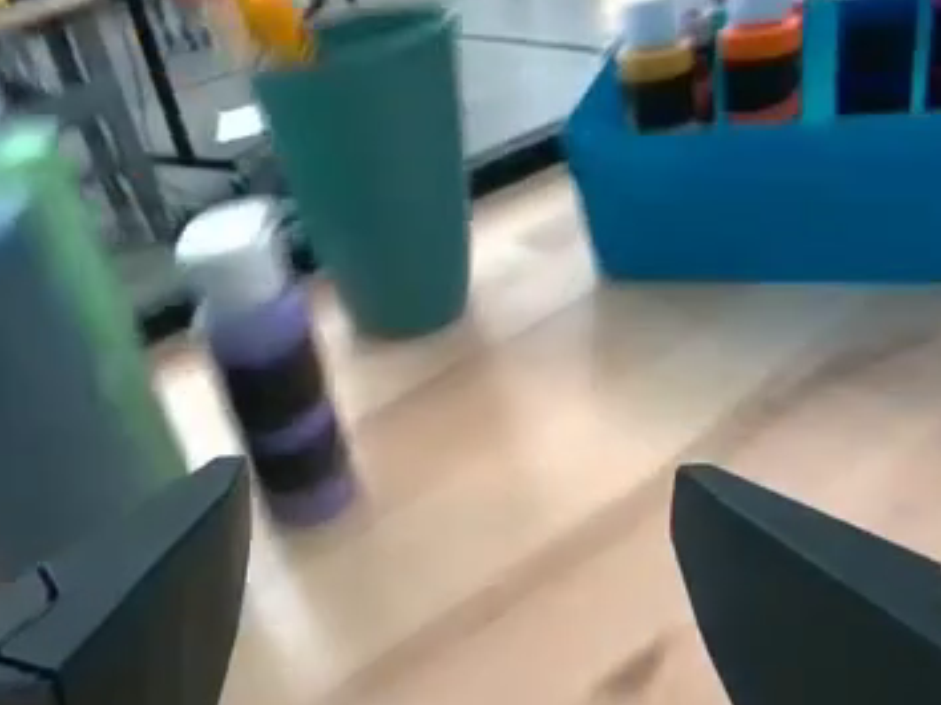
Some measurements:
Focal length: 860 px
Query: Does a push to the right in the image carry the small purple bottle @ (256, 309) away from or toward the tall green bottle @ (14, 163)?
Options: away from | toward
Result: away from
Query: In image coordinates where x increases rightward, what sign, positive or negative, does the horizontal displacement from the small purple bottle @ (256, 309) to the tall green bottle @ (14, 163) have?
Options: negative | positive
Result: negative
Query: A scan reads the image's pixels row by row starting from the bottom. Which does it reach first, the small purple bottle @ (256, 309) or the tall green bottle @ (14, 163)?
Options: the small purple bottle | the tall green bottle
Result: the small purple bottle
